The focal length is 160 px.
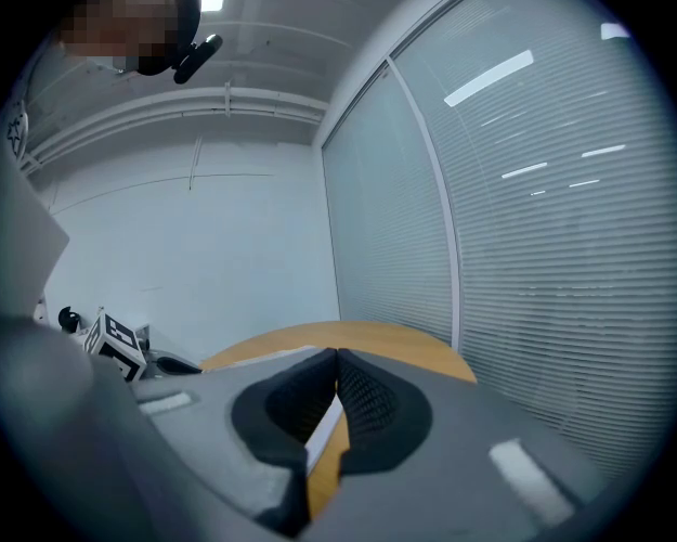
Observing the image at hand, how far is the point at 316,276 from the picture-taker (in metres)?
1.66

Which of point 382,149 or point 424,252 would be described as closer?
point 424,252

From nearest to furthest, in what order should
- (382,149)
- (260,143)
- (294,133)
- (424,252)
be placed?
(424,252) < (382,149) < (260,143) < (294,133)

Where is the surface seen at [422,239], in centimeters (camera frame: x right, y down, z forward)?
(40.1, -15.0, 71.6)

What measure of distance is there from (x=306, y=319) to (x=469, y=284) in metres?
1.40

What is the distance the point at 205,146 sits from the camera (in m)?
1.25

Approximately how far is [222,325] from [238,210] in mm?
1107

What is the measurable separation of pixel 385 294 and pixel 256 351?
0.77 metres

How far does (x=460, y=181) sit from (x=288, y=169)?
68.54 inches

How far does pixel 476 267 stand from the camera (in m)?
0.51

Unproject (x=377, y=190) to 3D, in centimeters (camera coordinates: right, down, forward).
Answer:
(24.4, -50.4, 94.3)

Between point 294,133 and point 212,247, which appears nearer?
point 212,247

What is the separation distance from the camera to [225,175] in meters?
1.36

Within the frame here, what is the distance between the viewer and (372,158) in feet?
3.06

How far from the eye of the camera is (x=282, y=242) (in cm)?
155.2

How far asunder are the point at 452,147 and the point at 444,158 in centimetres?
5.7

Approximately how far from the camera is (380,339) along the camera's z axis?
67.7cm

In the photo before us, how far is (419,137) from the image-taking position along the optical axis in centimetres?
61.3

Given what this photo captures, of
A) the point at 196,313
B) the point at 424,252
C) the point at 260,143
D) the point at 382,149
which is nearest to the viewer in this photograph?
the point at 424,252

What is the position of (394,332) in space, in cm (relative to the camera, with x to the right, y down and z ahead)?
(26.7, 29.2, 73.0)

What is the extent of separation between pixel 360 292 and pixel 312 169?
5.055ft

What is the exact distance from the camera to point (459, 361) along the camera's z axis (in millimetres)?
416

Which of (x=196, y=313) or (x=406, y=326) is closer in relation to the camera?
(x=406, y=326)
